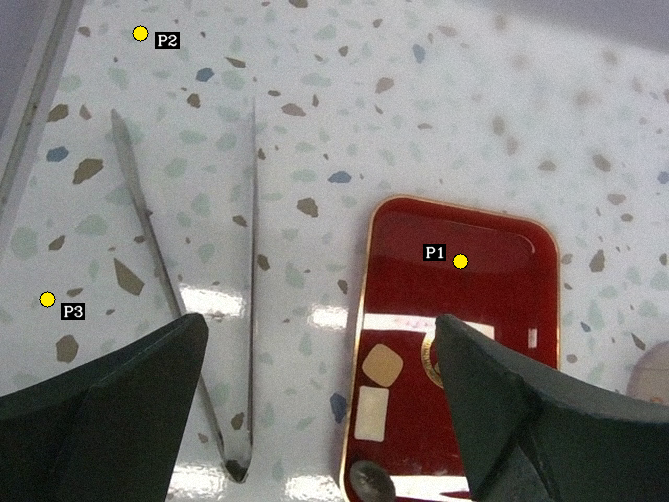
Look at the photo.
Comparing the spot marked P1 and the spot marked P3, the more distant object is the spot marked P1.
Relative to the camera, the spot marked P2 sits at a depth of 34cm.
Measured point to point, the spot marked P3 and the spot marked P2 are 23cm apart.
